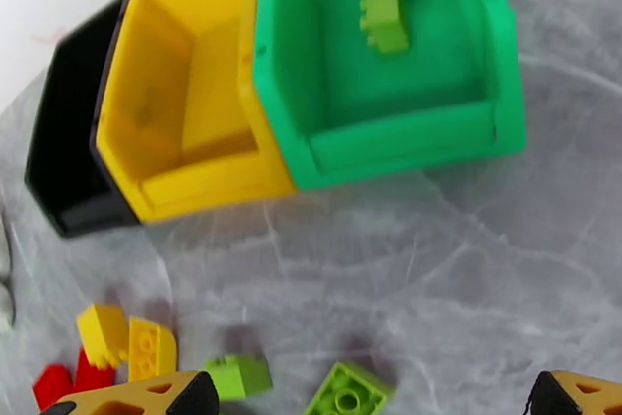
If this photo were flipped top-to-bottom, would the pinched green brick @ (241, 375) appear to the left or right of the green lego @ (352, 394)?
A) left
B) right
A)
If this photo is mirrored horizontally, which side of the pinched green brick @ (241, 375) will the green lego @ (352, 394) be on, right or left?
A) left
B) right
A)
